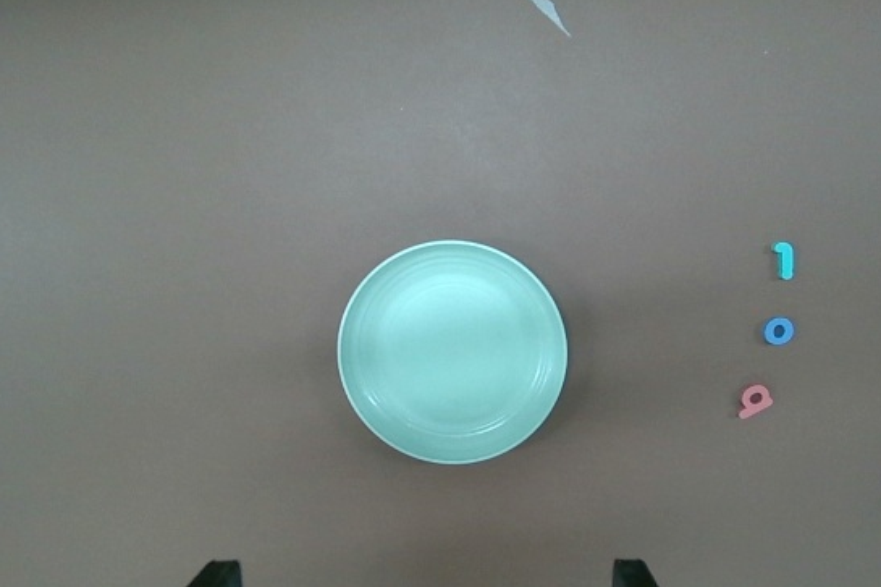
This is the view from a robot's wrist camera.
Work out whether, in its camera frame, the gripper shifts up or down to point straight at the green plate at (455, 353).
up
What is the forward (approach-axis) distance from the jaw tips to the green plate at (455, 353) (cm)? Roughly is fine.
40 centimeters
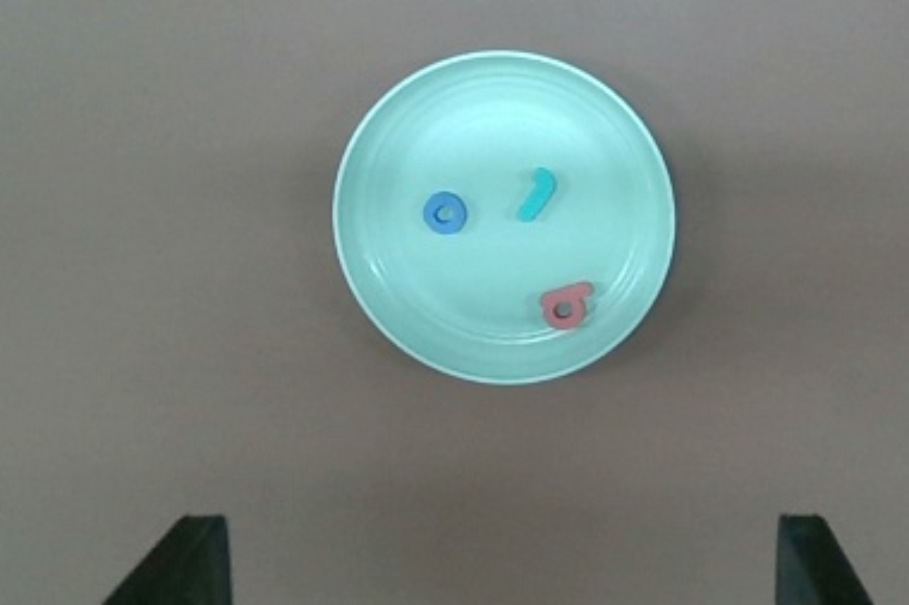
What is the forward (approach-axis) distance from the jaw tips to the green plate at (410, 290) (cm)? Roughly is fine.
40 centimeters
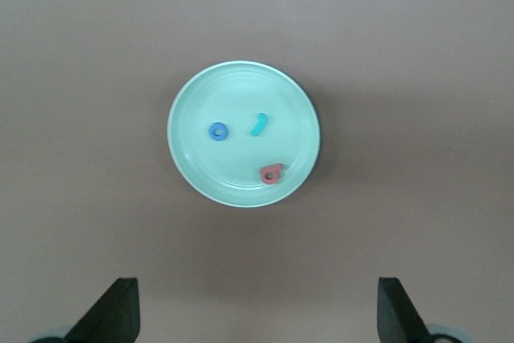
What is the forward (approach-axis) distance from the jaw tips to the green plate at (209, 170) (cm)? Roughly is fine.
39 centimeters
